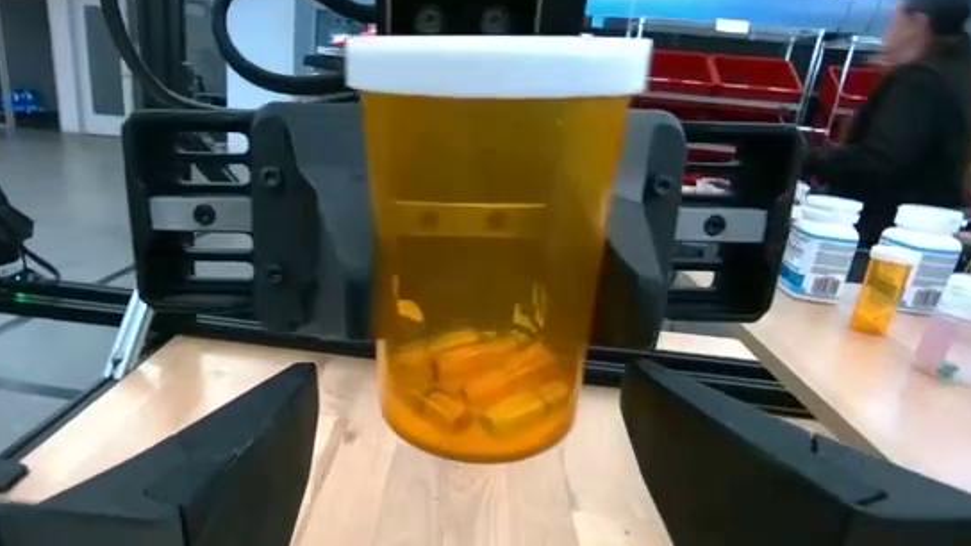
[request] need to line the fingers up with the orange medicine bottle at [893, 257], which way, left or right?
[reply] Right.
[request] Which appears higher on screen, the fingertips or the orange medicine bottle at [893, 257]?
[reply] The orange medicine bottle at [893, 257] is higher in the 2D image.
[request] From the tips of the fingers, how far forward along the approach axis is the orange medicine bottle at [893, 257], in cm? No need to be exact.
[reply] 28 centimeters more.
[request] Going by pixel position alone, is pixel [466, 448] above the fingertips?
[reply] No.
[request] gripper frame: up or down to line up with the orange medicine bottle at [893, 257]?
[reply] You'd move down.
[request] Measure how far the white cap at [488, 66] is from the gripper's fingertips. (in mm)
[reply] Close to 58 millimeters.
